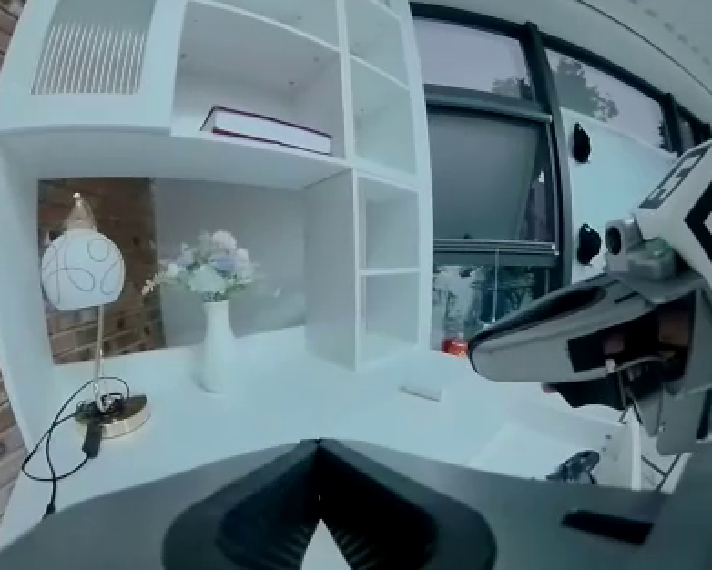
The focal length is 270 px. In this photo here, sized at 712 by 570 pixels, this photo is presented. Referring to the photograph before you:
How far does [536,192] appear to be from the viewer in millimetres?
1467

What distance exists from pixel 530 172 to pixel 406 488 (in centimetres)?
185.1

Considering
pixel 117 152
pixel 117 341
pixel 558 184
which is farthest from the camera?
pixel 558 184

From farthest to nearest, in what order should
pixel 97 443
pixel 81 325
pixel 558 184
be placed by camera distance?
pixel 558 184 → pixel 81 325 → pixel 97 443

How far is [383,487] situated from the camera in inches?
2.75

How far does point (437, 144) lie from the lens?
4.514 ft

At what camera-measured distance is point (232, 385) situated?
21.11 inches

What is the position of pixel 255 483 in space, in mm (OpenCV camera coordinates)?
(-28, 59, 66)

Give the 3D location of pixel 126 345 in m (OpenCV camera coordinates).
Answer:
(-0.797, 0.207, 0.747)

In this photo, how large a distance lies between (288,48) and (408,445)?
87.8cm

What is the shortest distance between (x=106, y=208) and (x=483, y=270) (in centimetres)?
174.2

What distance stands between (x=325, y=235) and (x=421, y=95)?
784mm

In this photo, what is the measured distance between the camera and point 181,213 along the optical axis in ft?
3.06

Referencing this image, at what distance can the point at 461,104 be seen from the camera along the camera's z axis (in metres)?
1.30

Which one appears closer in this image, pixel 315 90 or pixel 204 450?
pixel 204 450

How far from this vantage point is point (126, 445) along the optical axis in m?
0.30

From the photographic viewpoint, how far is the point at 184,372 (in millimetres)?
568

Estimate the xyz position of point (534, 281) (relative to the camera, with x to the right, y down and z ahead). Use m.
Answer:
(1.066, -0.030, 1.539)

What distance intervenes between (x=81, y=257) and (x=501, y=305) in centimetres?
176.9

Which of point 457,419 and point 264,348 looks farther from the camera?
point 264,348

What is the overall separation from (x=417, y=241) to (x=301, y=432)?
632 mm

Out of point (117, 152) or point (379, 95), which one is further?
point (379, 95)

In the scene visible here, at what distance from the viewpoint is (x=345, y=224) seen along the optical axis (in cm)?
66.7
